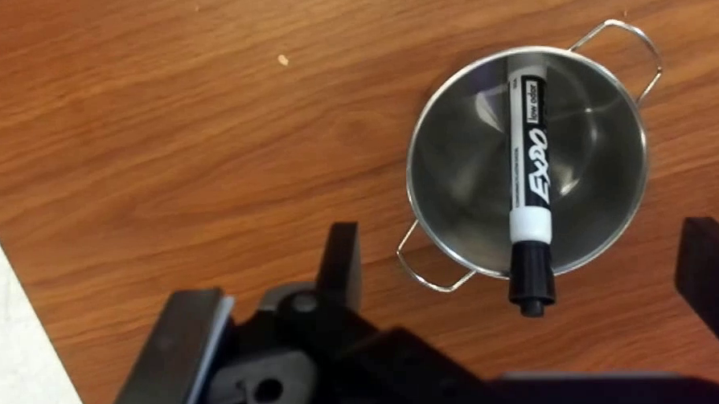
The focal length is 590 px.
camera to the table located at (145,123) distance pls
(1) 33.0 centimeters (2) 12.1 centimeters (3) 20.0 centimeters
(1)
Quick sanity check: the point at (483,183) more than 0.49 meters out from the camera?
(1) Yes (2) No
(2)
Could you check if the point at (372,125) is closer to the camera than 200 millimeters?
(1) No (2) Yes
(1)
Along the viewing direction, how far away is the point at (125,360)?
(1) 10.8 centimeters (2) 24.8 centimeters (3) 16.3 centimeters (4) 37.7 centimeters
(4)
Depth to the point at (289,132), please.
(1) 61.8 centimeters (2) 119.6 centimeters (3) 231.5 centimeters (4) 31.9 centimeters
(4)
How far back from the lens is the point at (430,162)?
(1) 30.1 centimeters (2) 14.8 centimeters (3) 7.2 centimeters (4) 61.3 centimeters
(1)
